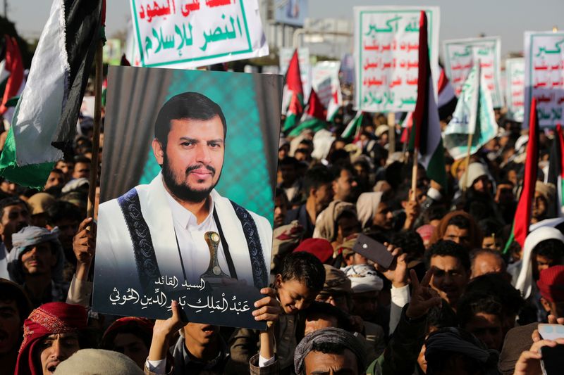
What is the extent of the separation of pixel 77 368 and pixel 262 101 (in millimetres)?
1103

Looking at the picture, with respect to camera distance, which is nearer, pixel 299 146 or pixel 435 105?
pixel 435 105

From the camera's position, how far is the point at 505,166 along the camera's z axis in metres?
12.1

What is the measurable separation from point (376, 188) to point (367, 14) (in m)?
2.41

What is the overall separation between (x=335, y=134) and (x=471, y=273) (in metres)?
11.2

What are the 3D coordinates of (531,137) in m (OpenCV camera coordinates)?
(1.94, -0.39, 6.65)

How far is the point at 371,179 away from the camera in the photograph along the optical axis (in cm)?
1072

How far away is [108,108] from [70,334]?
965 mm

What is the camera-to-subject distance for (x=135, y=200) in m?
3.09

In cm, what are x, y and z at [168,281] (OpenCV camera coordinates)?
(-40, 34, 304)

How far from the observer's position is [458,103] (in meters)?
10.4

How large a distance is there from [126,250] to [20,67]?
8798 millimetres

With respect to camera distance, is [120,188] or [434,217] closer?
[120,188]

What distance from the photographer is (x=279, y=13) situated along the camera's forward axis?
79.5 metres

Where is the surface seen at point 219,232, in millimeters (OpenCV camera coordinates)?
(-223, 161, 3055)

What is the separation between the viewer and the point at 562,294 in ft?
15.3

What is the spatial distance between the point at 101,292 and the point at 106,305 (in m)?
0.05

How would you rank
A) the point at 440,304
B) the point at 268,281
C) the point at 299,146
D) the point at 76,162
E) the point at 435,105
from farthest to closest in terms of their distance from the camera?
1. the point at 299,146
2. the point at 76,162
3. the point at 435,105
4. the point at 440,304
5. the point at 268,281

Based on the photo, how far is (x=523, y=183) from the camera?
670cm

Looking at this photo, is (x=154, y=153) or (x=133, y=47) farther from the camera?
(x=133, y=47)

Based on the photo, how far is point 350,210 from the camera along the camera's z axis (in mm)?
6480

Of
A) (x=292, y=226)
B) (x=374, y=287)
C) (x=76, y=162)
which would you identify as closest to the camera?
(x=374, y=287)

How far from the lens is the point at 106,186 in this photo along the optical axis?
310cm
